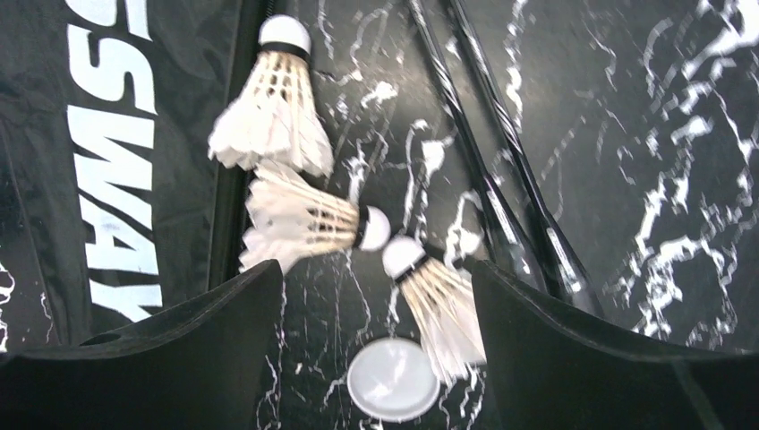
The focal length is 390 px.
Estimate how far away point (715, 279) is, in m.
0.26
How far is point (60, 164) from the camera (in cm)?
24.0
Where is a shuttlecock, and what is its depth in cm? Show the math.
Location: (436, 290)
Edge pixels: (409, 237), (469, 364)
Apparent size = √((469 − 409)² + (364 − 237)²) = 140 px
Physical size ≈ 8.0 cm
Depth = focal length × physical size / apparent size = 390 × 8.0 / 140 = 22.3 cm
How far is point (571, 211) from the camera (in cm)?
24.6
